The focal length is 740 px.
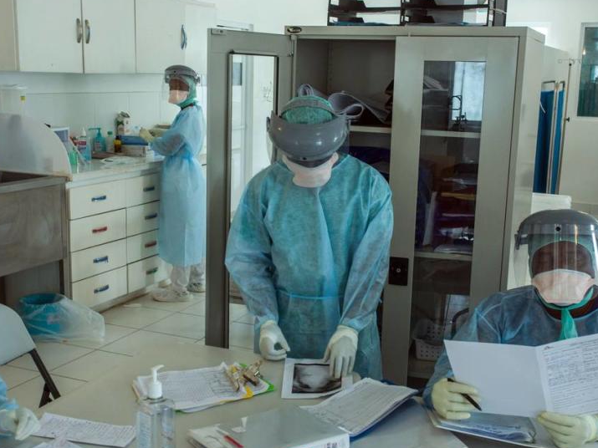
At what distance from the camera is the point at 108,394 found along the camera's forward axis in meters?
1.85

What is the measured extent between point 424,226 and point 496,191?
1.04ft

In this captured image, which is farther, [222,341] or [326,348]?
[222,341]

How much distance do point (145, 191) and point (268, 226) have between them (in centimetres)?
272

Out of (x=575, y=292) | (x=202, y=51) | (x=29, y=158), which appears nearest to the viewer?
(x=575, y=292)

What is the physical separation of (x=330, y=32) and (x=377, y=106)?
39cm

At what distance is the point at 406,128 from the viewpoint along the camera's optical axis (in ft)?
9.03

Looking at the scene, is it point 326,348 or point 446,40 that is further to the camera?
point 446,40

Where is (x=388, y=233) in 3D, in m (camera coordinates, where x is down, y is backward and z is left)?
(0.03, -2.28, -0.28)

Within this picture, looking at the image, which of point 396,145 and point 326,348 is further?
point 396,145

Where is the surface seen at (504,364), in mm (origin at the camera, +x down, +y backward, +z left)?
(308, -1629, -451)

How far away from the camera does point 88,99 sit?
494 cm

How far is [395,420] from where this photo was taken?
1733 mm

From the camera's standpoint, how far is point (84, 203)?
431cm

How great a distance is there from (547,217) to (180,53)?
3982 mm

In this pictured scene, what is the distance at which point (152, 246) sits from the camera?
502 centimetres

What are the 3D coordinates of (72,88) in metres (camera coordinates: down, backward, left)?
(-0.89, -4.78, 1.48)

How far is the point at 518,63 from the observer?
263 centimetres

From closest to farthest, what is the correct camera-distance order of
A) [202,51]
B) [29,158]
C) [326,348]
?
[326,348] → [29,158] → [202,51]

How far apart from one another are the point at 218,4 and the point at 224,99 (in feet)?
13.1

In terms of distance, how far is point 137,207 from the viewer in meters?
4.82

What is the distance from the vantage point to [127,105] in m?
5.34

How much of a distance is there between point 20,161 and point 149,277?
4.04 ft
